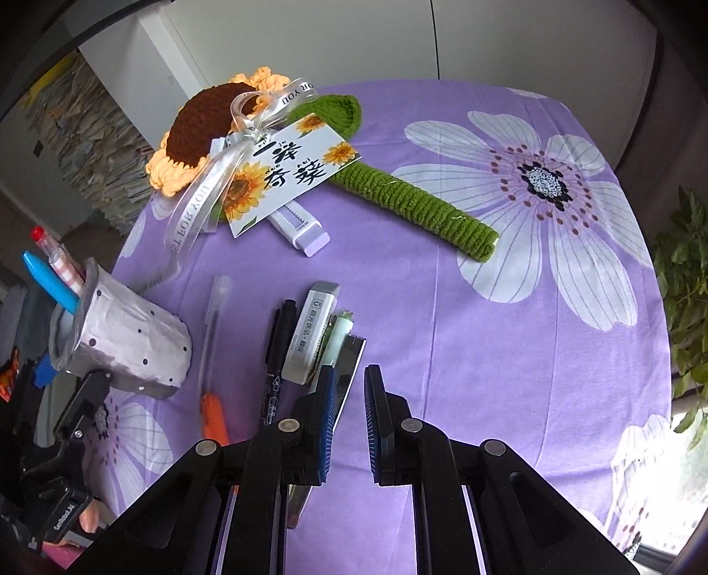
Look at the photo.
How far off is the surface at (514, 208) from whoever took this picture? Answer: About 6.7 inches.
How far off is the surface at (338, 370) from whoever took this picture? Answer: About 5.8 inches.
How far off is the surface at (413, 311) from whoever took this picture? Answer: About 6.2 inches.
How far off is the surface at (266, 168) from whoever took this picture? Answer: About 7.7 inches.
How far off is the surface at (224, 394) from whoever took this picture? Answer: About 6.3 inches.
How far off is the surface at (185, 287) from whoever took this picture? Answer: About 8.1 inches.
